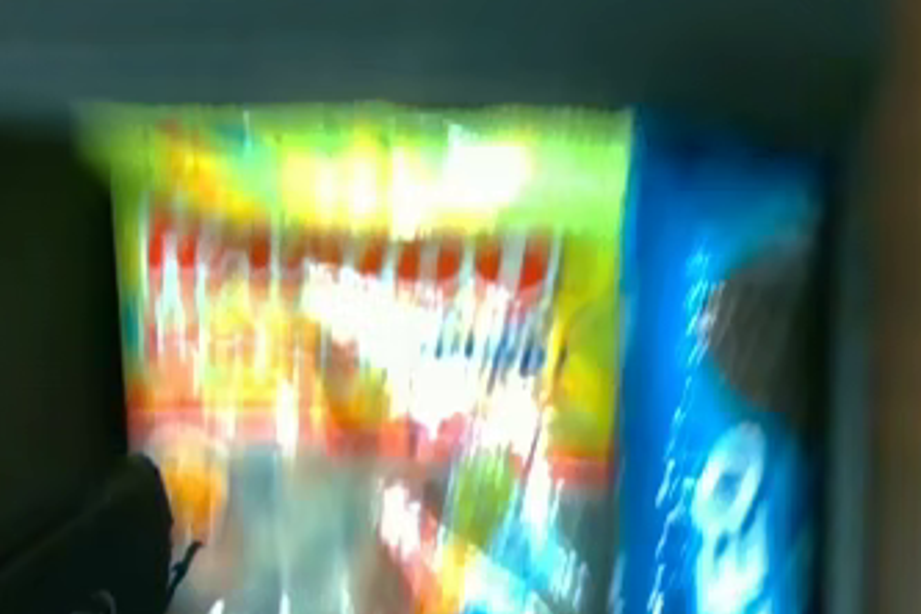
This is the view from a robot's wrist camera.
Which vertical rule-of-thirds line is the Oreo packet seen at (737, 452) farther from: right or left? left
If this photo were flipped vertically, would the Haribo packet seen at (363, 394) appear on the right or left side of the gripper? left
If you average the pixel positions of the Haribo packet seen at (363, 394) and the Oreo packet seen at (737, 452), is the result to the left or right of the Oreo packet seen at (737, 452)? left
